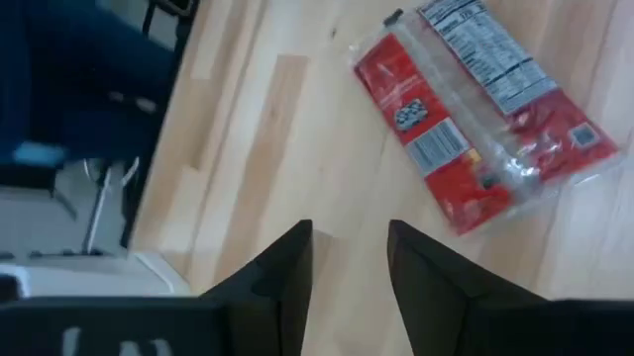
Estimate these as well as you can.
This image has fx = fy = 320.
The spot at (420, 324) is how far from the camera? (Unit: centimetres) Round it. 8 cm
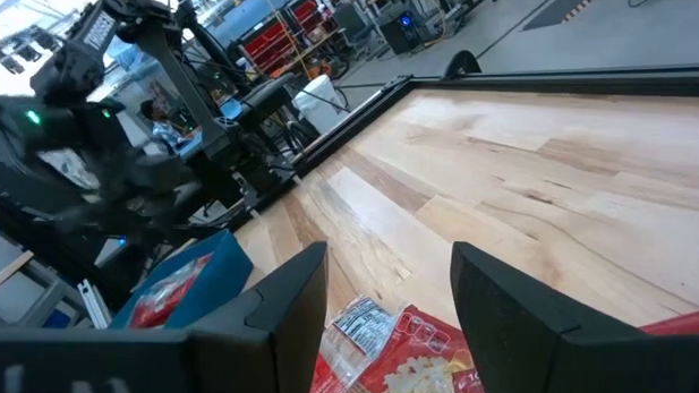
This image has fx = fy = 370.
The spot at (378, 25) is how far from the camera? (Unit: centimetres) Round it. 484 cm
